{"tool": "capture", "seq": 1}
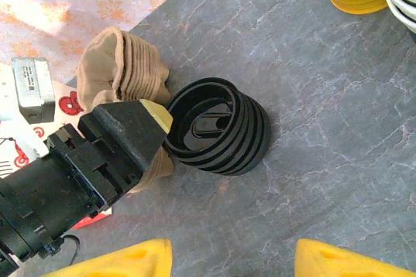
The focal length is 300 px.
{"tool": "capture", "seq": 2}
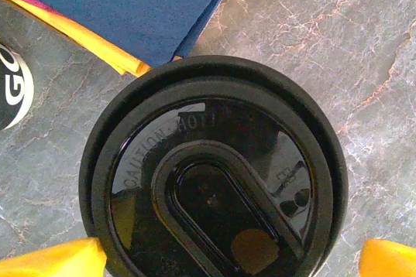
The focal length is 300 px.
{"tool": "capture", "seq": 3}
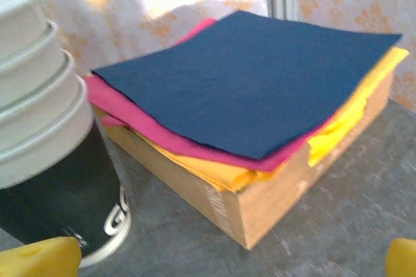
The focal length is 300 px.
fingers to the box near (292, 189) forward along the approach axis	10.1 cm
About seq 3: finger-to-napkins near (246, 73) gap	18.5 cm
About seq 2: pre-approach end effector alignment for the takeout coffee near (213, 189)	Left: 0.6 cm and up: 1.9 cm
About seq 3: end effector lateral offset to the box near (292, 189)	Right: 4.0 cm
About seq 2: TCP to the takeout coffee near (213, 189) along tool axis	0.7 cm
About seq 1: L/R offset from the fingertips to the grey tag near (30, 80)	Left: 15.2 cm
